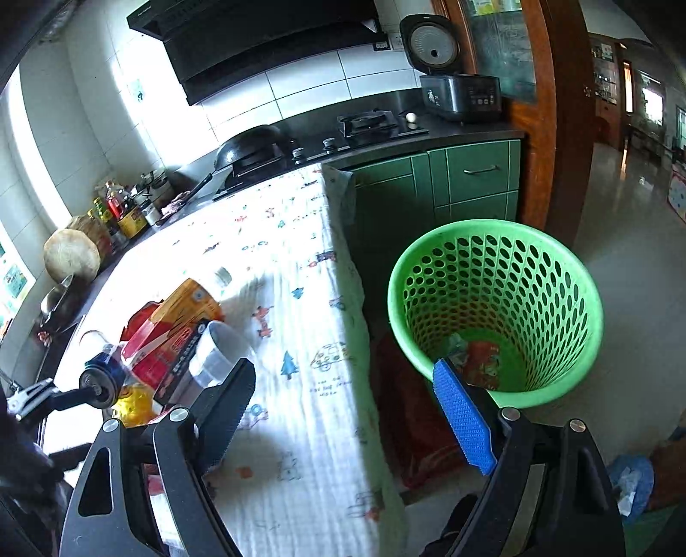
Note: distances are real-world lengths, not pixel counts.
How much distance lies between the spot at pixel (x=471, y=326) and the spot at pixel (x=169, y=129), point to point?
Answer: It comes to 1437 mm.
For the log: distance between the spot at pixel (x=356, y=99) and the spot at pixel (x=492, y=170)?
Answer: It comes to 676 mm.
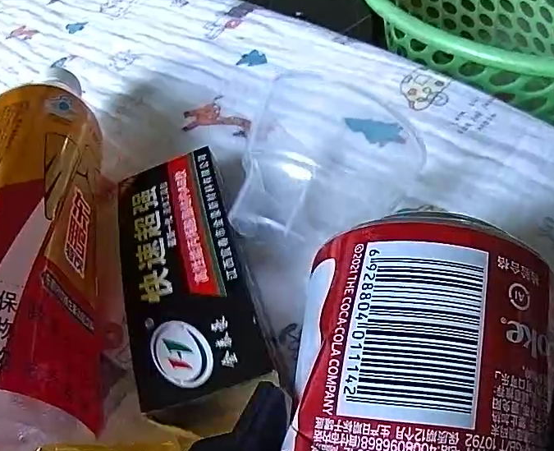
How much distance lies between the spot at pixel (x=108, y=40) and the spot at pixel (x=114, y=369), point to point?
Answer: It comes to 253 mm.
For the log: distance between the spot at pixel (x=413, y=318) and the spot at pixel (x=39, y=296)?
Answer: It comes to 109 mm.
